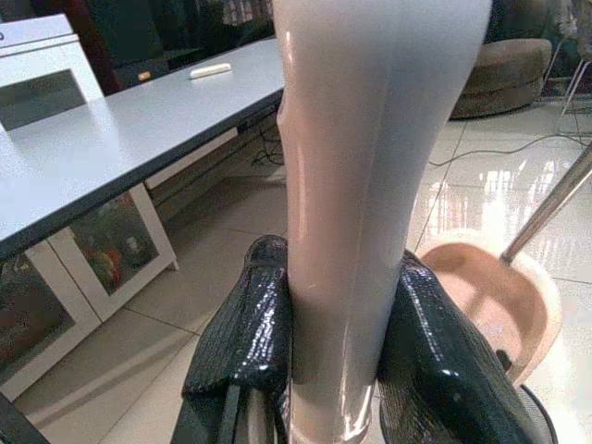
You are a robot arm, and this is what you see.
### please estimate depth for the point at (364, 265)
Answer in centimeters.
6.2 centimeters or so.

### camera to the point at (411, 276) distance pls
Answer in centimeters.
Estimated at 7.4 centimeters.

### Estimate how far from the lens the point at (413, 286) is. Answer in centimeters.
Looks like 7.1 centimeters.

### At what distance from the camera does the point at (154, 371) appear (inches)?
38.2 inches, roughly.

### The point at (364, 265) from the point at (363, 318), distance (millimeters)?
11 millimeters or so.

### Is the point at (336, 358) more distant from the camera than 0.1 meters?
No

